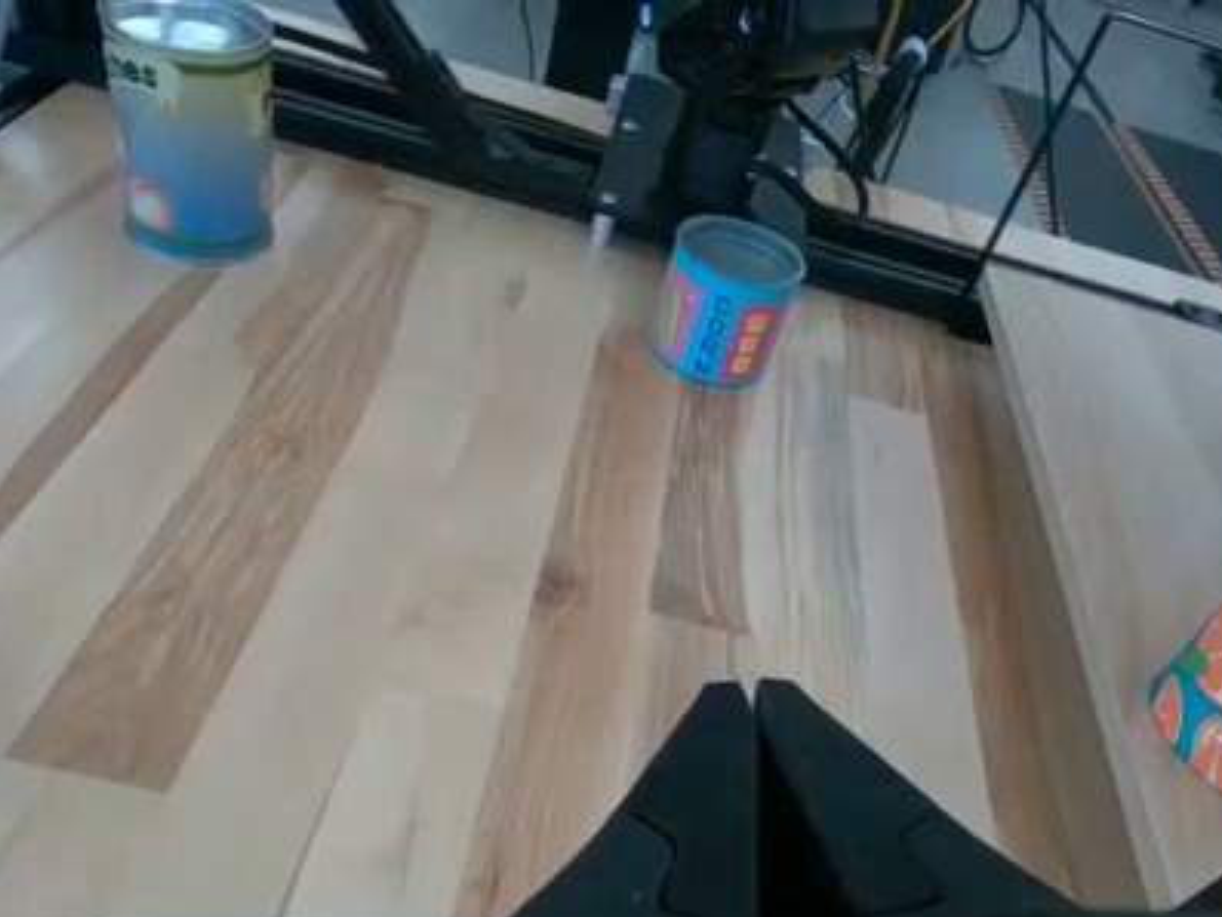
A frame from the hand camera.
Find the depth of the small blue can at (734, 278).
A) 107.6 cm
B) 50.8 cm
B
Does the small blue can at (734, 278) measure less than 3 cm from side to side?
A) No
B) Yes
A
What is the real-world size of the small blue can at (734, 278) at its longest?
A) 5.0 cm
B) 14.3 cm
C) 24.2 cm
D) 8.4 cm
D
